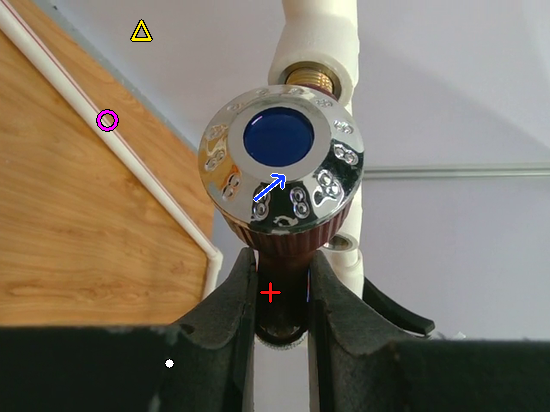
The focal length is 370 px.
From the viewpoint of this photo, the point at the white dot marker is 41mm away.
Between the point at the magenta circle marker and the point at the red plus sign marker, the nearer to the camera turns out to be the point at the red plus sign marker.
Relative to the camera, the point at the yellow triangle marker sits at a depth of 552mm.
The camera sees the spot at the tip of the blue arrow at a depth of 91mm.
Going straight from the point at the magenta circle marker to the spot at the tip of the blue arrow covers 569mm.
